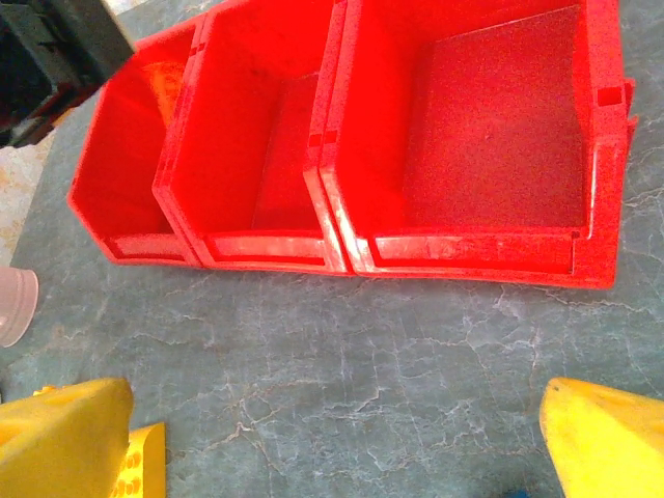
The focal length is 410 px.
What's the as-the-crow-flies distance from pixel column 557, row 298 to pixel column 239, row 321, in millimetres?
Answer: 208 mm
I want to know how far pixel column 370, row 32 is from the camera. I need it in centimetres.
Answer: 21.8 cm
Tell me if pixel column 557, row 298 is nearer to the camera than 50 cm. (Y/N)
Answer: Y
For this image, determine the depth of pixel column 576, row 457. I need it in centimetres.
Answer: 8.2 cm
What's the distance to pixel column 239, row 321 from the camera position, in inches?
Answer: 11.7 in
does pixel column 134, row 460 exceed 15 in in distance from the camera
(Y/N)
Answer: N
